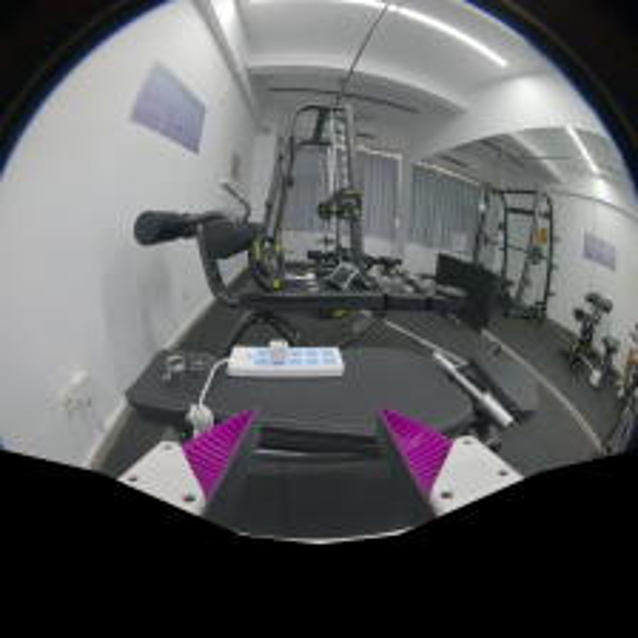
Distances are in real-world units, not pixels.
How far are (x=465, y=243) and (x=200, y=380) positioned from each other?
323.9 centimetres

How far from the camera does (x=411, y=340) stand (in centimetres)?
209.1

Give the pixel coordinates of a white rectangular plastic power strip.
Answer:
(286, 363)

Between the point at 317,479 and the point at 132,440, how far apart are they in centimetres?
90.5

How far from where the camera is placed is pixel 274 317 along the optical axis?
122.9 cm

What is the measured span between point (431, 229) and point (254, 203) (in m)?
3.642

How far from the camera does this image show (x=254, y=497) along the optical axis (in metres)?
0.727

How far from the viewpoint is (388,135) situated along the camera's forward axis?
3615 millimetres

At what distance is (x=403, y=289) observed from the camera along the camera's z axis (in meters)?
1.234

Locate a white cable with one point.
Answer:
(203, 394)

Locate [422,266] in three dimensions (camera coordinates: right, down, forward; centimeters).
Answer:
(227.5, -113.9, 507.7)

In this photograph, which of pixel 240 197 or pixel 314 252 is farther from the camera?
pixel 314 252

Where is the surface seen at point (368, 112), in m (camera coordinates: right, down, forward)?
(0.880, -3.662, 3.208)

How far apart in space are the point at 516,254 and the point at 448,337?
143.28 inches

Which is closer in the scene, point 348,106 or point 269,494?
point 269,494

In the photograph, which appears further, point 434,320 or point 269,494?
point 434,320

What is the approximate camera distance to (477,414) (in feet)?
1.962

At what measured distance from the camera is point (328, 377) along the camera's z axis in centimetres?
63.4

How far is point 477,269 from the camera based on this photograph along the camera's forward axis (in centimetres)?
237.8
